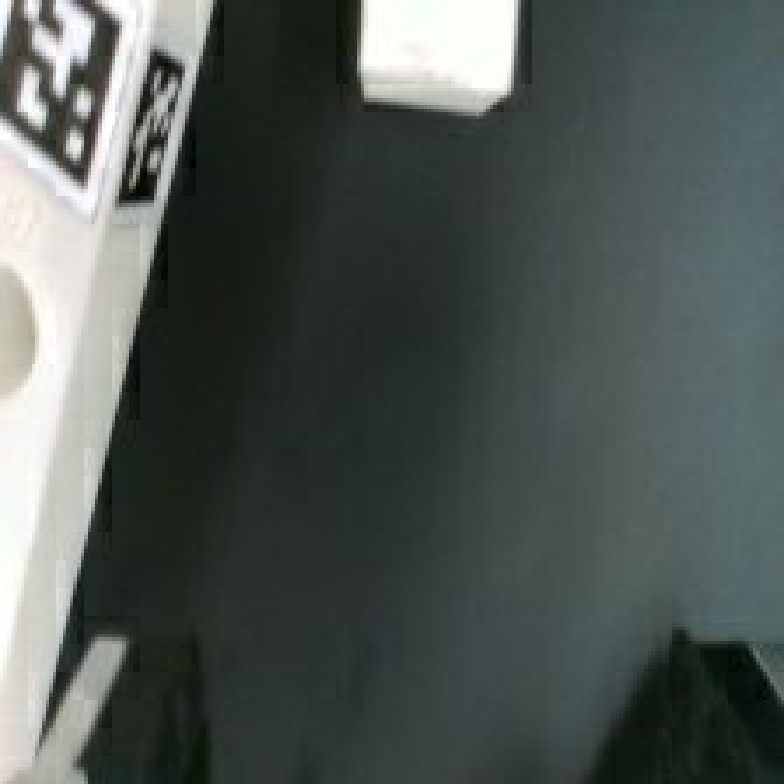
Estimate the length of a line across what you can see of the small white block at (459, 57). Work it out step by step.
Physical size ≈ 3.2 cm
Edge pixels: (358, 57), (516, 57)
Size in pixels = 516 - 358 = 158 px
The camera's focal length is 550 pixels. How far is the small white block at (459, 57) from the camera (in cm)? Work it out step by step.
Depth = focal length × physical size / size in pixels = 550 × 3.2 / 158 = 11.1 cm
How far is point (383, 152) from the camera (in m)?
0.14
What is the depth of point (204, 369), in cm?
14.7
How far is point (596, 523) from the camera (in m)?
0.15
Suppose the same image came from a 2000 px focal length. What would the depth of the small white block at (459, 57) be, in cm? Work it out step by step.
Depth = focal length × physical size / size in pixels = 2000 × 3.2 / 158 = 40.5 cm
